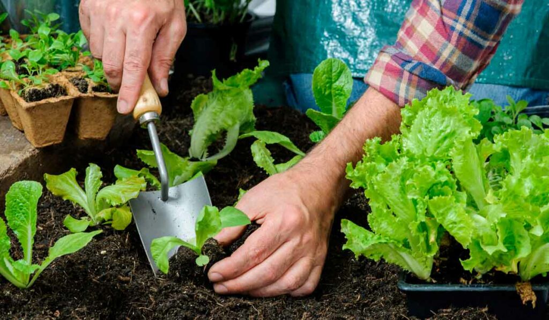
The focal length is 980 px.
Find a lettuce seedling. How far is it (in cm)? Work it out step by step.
Pixel: (410, 183)
Edge pixels: (379, 258), (449, 87)
Size in pixels = √((449 - 379)² + (258 - 87)²) = 185 px
Actual size ≈ 17.8 cm
Depth = focal length × actual size / size in pixels = 980 × 17.8 / 185 = 94.3 cm
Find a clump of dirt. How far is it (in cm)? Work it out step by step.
Pixel: (189, 264)
Edge pixels: (167, 275), (224, 250)
Size in pixels = √((224 - 167)² + (275 - 250)²) = 62 px
Actual size ≈ 6.3 cm
Depth = focal length × actual size / size in pixels = 980 × 6.3 / 62 = 99.6 cm
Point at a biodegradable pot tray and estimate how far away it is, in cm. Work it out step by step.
Pixel: (44, 115)
Edge pixels: (24, 135), (70, 88)
Size in pixels = √((70 - 24)² + (135 - 88)²) = 66 px
Actual size ≈ 7.4 cm
Depth = focal length × actual size / size in pixels = 980 × 7.4 / 66 = 109.9 cm
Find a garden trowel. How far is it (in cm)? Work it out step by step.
Pixel: (167, 199)
Edge pixels: (147, 75), (174, 252)
Size in pixels = √((174 - 147)² + (252 - 75)²) = 179 px
Actual size ≈ 19.3 cm
Depth = focal length × actual size / size in pixels = 980 × 19.3 / 179 = 105.7 cm
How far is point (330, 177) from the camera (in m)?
1.047
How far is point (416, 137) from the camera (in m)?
0.954
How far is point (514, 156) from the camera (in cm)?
93.5
